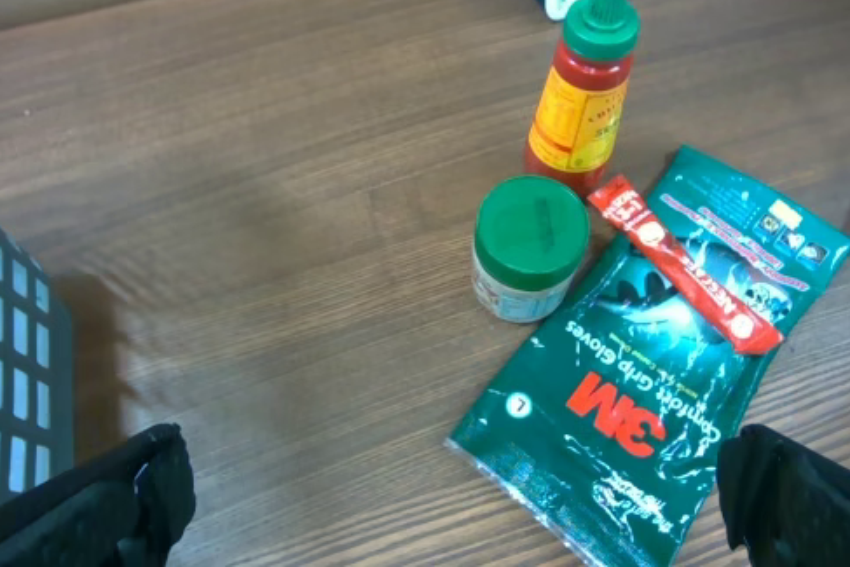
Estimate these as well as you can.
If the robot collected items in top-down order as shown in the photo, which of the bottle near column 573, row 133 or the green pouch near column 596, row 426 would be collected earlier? the bottle
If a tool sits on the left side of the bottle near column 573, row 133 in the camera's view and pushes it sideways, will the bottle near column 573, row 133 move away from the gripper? yes
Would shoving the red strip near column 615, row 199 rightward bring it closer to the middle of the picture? no
